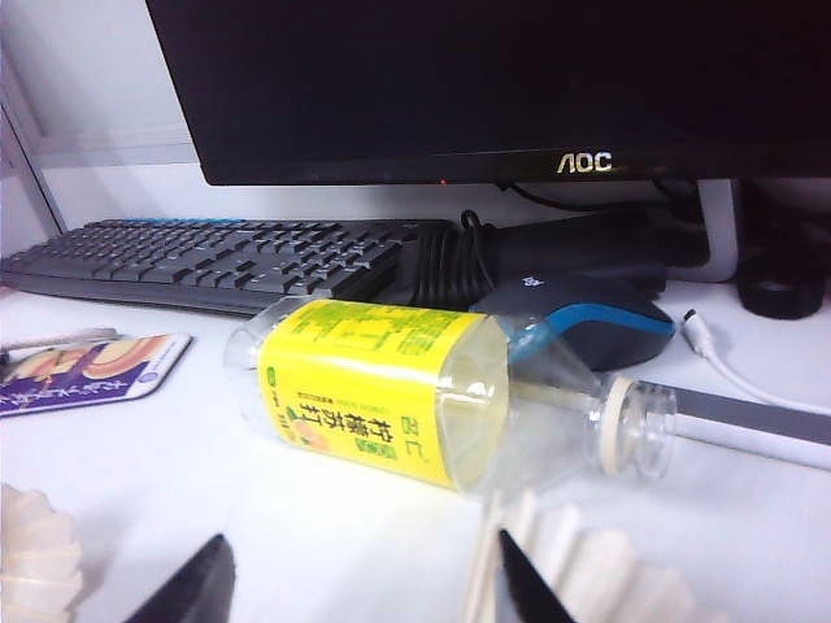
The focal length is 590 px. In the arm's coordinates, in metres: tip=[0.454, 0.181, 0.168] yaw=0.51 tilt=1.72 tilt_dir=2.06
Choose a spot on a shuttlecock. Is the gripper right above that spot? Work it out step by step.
Shuttlecock: at (42, 578)
Where the gripper would land: below the picture
Gap right in the picture ≈ -0.142 m
Gap up in the picture ≈ 0.080 m
Picture right, in the arm's axes = (cos(yaw), sin(yaw)) = (cos(0.51), sin(0.51)) = (0.873, 0.488)
Picture up, in the arm's axes = (-sin(yaw), cos(yaw)) = (-0.488, 0.873)
Move = gap right × picture right + gap up × picture up = -0.142 × (0.873, 0.488) + 0.080 × (-0.488, 0.873) = (-0.163, 0.001) m
Goal = tip + move = (0.454, 0.181) + (-0.163, 0.001) = (0.291, 0.182) m
Length of the move = √((-0.163)² + 0.001²) = 0.163 m
Lined up (within 0.02 m)? 0.163 ≥ 0.02, so no
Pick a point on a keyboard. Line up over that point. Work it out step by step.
Keyboard: at (221, 265)
Where the gripper would land: below the picture
Gap right in the picture ≈ -0.149 m
Gap up in the picture ≈ 0.322 m
Picture right, in the arm's axes = (cos(yaw), sin(yaw)) = (cos(0.51), sin(0.51)) = (0.873, 0.488)
Picture up, in the arm's axes = (-sin(yaw), cos(yaw)) = (-0.488, 0.873)
Move = gap right × picture right + gap up × picture up = -0.149 × (0.873, 0.488) + 0.322 × (-0.488, 0.873) = (-0.287, 0.208) m
Goal = tip + move = (0.454, 0.181) + (-0.287, 0.208) = (0.167, 0.389) m
Length of the move = √((-0.287)² + 0.208²) = 0.354 m
Lined up already (within 0.02 m)? 0.354 ≥ 0.02, so no
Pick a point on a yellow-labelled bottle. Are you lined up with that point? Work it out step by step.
Yellow-labelled bottle: at (474, 403)
Where the gripper would land: below the picture
Gap right in the picture ≈ 0.018 m
Gap up in the picture ≈ 0.094 m
Picture right, in the arm's axes = (cos(yaw), sin(yaw)) = (cos(0.51), sin(0.51)) = (0.873, 0.488)
Picture up, in the arm's axes = (-sin(yaw), cos(yaw)) = (-0.488, 0.873)
Move = gap right × picture right + gap up × picture up = 0.018 × (0.873, 0.488) + 0.094 × (-0.488, 0.873) = (-0.030, 0.091) m
Goal = tip + move = (0.454, 0.181) + (-0.030, 0.091) = (0.424, 0.272) m
Length of the move = √((-0.030)² + 0.091²) = 0.096 m
Lined up (within 0.02 m)? 0.096 ≥ 0.02, so no
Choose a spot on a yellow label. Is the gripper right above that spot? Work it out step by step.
Yellow label: at (347, 370)
Where the gripper would land: below the picture
Gap right in the picture ≈ -0.026 m
Gap up in the picture ≈ 0.115 m
Picture right, in the arm's axes = (cos(yaw), sin(yaw)) = (cos(0.51), sin(0.51)) = (0.873, 0.488)
Picture up, in the arm's axes = (-sin(yaw), cos(yaw)) = (-0.488, 0.873)
Move = gap right × picture right + gap up × picture up = -0.026 × (0.873, 0.488) + 0.115 × (-0.488, 0.873) = (-0.079, 0.088) m
Goal = tip + move = (0.454, 0.181) + (-0.079, 0.088) = (0.375, 0.269) m
Length of the move = √((-0.079)² + 0.088²) = 0.118 m
Lined up (within 0.02 m)? 0.118 ≥ 0.02, so no
